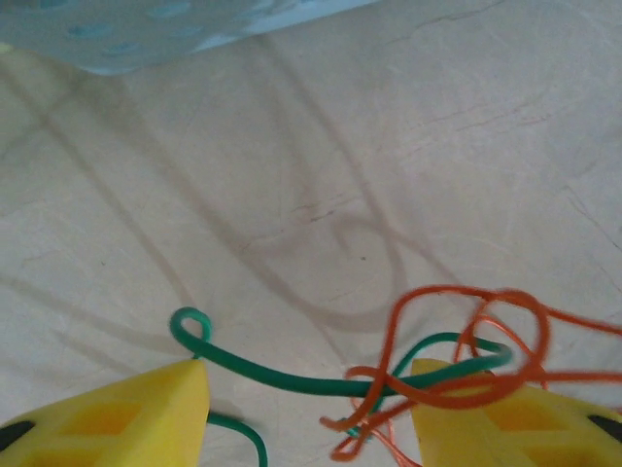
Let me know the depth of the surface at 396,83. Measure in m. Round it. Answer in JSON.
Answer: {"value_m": 0.11}
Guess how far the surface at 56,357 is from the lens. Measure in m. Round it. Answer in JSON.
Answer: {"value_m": 0.12}
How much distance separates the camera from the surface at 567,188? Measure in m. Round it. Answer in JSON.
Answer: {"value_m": 0.12}
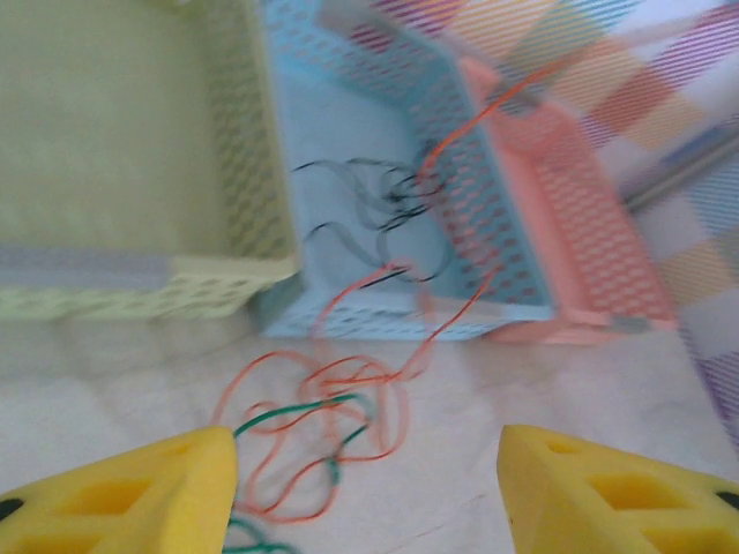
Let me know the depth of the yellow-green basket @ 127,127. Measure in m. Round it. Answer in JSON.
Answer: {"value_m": 0.30}
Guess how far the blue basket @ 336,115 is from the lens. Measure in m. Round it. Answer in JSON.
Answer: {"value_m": 0.43}
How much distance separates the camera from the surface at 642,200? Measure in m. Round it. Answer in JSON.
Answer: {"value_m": 0.78}
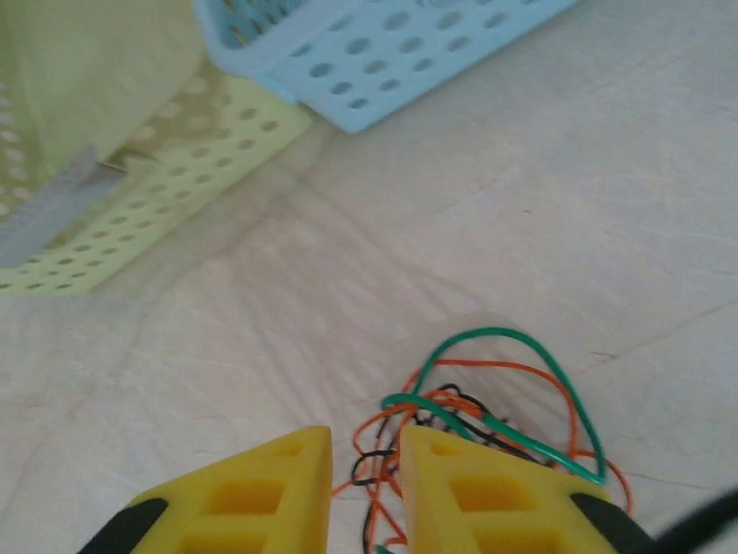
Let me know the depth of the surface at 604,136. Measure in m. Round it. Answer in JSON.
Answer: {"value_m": 0.17}
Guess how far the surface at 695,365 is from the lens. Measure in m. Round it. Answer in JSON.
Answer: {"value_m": 0.15}
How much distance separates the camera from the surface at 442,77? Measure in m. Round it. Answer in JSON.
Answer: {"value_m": 0.19}
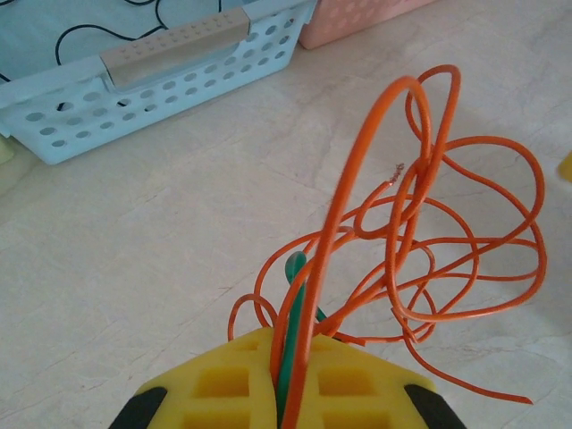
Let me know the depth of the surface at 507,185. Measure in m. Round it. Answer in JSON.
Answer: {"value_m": 0.29}
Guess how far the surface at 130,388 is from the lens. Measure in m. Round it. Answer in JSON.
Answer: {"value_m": 0.20}
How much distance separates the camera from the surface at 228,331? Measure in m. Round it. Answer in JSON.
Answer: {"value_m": 0.21}
